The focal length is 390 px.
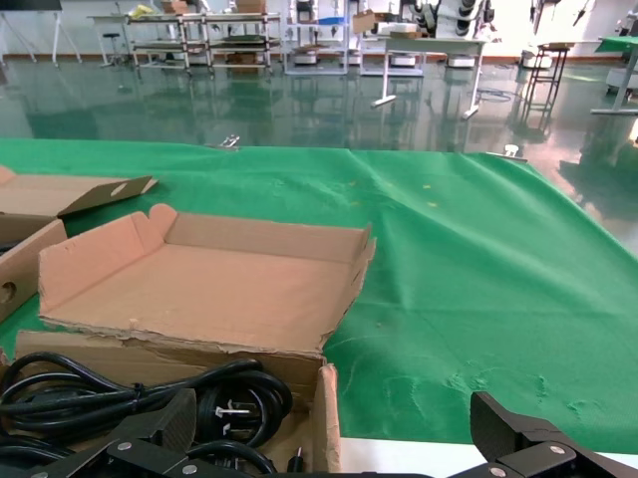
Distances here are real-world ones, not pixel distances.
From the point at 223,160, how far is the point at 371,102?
3.488m

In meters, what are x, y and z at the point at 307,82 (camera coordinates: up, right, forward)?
(1.874, -0.160, 4.583)

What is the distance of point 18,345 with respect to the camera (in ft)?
0.952

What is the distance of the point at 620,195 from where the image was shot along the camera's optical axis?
2.111 meters

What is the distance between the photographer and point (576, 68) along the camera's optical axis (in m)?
4.881

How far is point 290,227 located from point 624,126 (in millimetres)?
3737

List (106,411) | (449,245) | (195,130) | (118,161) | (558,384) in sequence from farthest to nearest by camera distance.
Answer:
(195,130) → (118,161) → (449,245) → (558,384) → (106,411)

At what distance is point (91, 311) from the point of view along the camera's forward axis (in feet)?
1.040

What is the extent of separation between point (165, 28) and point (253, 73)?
1640 millimetres

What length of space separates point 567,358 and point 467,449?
129 mm

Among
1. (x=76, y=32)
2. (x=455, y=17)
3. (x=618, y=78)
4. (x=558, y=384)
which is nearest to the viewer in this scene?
(x=558, y=384)

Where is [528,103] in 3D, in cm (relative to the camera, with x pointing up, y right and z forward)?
(132.0, 198.2, 369.2)

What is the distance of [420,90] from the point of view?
4.190 metres

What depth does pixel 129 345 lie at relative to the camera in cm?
28.5

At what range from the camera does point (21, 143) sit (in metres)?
0.772

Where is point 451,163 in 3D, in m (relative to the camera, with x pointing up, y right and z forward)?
(0.131, 0.219, 0.657)

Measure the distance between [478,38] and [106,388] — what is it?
10.470 feet

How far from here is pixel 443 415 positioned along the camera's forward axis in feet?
0.894

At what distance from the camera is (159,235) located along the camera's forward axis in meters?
0.448

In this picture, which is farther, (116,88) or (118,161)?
(116,88)

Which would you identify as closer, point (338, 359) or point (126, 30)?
point (338, 359)

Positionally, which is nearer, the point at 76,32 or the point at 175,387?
the point at 175,387

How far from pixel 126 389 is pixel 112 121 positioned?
389.6 cm
